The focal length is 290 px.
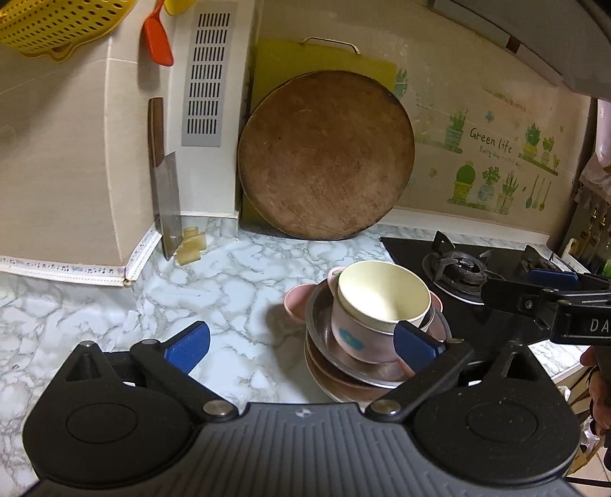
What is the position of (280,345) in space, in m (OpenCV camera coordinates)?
(-0.030, 0.125, 0.383)

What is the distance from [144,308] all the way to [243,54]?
1.567 feet

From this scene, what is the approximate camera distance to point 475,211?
82.4cm

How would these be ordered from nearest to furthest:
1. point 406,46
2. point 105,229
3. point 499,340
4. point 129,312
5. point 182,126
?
point 105,229 < point 129,312 < point 499,340 < point 182,126 < point 406,46

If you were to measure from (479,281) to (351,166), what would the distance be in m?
0.376

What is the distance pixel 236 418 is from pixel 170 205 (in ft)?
1.712

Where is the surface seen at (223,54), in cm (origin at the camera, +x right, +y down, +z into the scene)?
(-14.6, -37.4, 42.3)

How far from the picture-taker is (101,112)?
245 millimetres

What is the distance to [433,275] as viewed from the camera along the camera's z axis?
0.581 metres

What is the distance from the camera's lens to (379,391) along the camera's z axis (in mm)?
277

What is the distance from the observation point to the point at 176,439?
0.150 ft

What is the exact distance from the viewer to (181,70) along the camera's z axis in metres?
0.425

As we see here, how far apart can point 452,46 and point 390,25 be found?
0.195 meters

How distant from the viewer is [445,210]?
81.3 cm

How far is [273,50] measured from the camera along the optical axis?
1.671 feet

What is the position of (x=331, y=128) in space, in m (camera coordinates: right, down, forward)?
(0.057, -0.247, 0.522)

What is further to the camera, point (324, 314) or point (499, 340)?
point (499, 340)

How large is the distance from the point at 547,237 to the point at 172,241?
139.8 cm

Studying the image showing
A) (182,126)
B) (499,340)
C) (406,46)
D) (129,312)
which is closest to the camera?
(129,312)

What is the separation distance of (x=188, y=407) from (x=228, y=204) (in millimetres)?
557

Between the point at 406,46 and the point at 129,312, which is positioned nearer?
the point at 129,312

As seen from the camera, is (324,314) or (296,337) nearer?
(324,314)

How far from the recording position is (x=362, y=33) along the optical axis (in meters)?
0.531
